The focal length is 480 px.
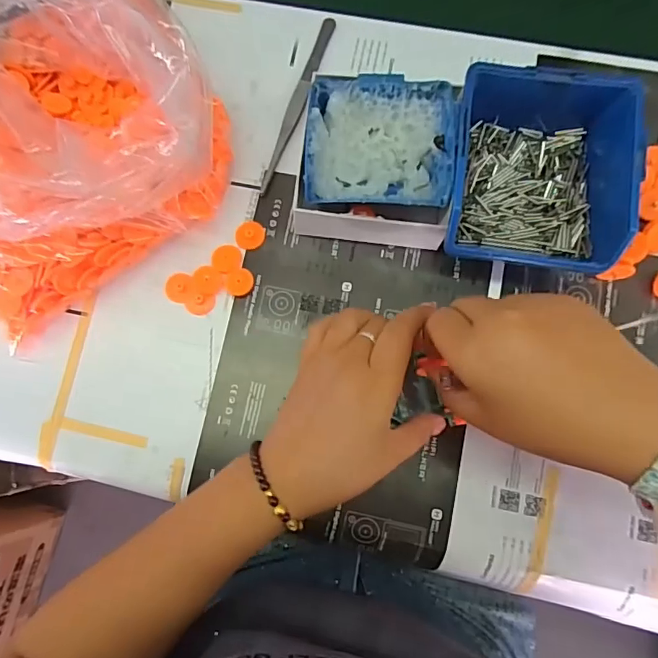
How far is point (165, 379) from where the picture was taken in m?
0.341

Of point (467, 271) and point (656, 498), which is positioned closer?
point (656, 498)

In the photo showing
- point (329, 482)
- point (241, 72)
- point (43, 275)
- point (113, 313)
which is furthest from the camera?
point (241, 72)

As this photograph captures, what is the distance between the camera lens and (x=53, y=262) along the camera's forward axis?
1.027 feet

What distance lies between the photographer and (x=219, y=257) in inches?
13.98

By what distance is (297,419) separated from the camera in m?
0.274

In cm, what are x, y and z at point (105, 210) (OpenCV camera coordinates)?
(-14.6, -7.6, 30.2)

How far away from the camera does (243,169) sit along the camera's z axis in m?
0.368

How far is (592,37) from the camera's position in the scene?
0.852m

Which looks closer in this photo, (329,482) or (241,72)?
(329,482)

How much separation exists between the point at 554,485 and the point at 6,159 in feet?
1.439

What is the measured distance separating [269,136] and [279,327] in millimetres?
153

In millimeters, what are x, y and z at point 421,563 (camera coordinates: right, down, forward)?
(63, 163, 326)

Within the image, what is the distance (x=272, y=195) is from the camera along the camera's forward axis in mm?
372

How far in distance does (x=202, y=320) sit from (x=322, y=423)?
13.5 centimetres

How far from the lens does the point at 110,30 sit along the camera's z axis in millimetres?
302

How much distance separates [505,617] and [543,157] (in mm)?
402

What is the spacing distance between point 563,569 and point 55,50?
0.519 metres

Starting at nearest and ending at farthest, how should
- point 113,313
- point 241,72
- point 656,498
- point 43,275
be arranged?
point 656,498 → point 43,275 → point 113,313 → point 241,72

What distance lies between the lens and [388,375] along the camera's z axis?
27.2 centimetres

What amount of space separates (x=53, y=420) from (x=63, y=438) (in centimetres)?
1.6

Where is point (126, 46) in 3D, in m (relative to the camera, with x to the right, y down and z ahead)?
(-0.130, -0.179, 0.304)
